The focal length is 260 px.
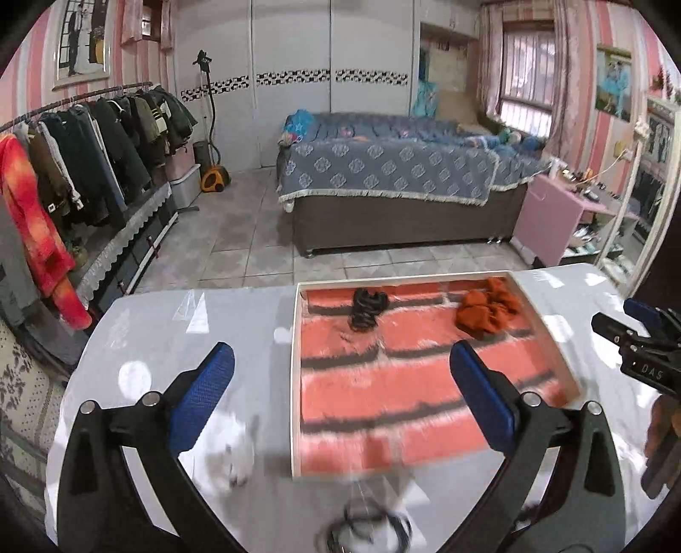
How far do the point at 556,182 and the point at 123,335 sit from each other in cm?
220.1

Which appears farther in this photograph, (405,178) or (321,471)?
(405,178)

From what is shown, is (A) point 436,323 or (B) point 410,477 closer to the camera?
(B) point 410,477

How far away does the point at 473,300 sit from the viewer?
317 mm

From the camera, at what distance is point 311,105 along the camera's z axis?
2.711m

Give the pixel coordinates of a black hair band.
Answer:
(366, 532)

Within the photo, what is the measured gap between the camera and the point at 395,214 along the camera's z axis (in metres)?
1.538

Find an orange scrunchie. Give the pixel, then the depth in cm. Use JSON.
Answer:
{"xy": [485, 313], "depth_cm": 29.1}

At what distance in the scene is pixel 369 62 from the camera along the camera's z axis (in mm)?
2415

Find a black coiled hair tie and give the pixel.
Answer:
(366, 306)

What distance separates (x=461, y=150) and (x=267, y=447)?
1.626 m

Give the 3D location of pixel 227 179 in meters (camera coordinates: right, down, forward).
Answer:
(-1.305, -1.053, 2.719)

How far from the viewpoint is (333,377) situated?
0.272 metres

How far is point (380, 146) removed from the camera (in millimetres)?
1264

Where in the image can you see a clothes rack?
(85, 169)

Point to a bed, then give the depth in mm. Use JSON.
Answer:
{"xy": [404, 169], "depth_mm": 1348}

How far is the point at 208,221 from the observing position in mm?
2096

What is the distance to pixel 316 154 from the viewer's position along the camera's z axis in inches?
48.58

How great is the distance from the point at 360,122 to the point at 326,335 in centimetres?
292.7

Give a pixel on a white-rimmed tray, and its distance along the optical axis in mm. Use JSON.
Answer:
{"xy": [294, 383], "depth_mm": 239}

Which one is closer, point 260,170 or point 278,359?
point 278,359

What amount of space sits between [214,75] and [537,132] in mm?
3799

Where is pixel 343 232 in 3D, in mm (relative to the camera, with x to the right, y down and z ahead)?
(19, -230, 1587)
